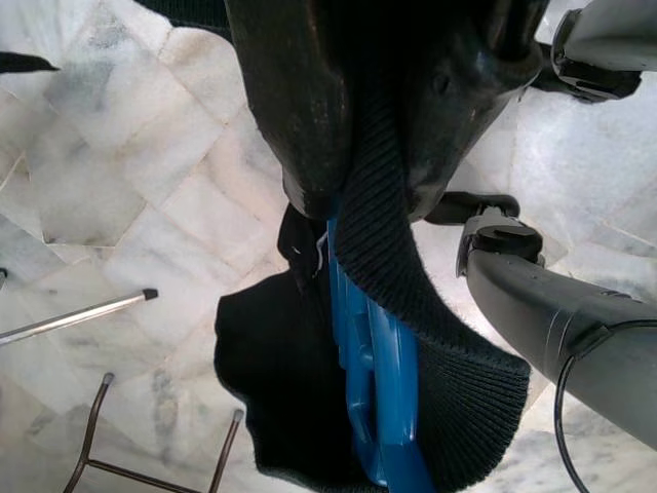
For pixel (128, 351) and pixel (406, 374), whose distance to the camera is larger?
Pixel (128, 351), I'd say.
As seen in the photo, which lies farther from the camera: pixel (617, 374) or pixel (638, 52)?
Pixel (638, 52) is farther.
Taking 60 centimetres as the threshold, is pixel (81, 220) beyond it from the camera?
Yes
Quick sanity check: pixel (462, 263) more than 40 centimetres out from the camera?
Yes
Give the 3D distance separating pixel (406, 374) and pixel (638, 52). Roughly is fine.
Around 42 centimetres.
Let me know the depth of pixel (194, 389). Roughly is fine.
Depth: 113 centimetres.
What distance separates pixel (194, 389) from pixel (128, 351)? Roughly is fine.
The distance is about 21 centimetres.
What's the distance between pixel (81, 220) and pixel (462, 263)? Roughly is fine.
91 centimetres or so.
